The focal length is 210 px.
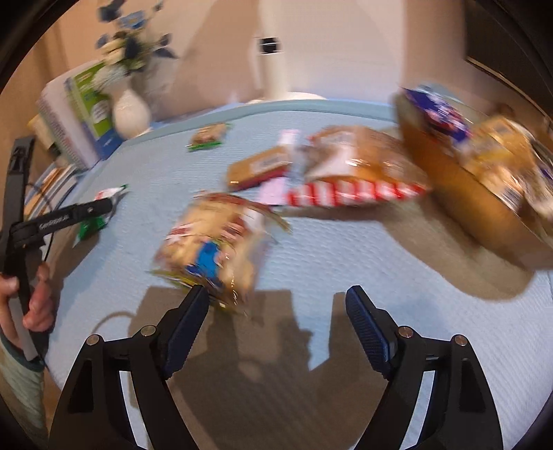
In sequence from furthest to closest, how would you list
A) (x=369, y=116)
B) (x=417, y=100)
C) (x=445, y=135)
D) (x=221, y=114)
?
(x=221, y=114) > (x=369, y=116) > (x=417, y=100) > (x=445, y=135)

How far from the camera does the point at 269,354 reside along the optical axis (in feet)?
0.35

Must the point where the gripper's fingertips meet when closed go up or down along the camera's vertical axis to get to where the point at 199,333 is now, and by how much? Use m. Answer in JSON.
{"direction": "down", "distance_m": 0.029}

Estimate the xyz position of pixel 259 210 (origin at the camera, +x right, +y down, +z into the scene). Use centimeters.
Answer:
(-1.0, -1.4, 14.2)

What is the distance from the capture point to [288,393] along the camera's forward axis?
0.300 ft

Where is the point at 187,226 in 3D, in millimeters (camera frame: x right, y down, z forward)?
(-59, -3, 136)

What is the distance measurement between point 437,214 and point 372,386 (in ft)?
0.48

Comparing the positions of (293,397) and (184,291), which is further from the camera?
(184,291)

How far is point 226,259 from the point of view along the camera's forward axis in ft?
0.39

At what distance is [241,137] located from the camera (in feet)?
0.88

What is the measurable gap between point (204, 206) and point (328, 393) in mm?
143

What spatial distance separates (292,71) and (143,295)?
0.46 m

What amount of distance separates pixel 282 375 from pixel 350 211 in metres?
0.13

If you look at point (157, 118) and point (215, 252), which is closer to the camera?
point (215, 252)

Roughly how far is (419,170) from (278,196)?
0.385 feet

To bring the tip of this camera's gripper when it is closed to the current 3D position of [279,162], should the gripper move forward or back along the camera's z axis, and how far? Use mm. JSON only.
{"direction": "forward", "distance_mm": 53}

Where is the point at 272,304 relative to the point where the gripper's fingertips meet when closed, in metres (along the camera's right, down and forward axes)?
(-0.002, 0.009, -0.002)

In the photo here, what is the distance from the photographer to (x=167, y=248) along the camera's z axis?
132 mm

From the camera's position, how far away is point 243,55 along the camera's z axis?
33.5 centimetres

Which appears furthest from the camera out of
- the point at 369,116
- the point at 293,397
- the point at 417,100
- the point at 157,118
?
the point at 157,118

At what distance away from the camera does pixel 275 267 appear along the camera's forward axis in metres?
0.14

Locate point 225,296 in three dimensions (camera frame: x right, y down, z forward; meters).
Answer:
(-0.028, 0.038, 0.119)

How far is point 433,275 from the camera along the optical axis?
11.5 centimetres

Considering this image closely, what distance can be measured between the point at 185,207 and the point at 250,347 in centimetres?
14.6

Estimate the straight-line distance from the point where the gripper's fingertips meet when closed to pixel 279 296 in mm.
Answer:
5

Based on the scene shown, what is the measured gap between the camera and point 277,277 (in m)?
0.14
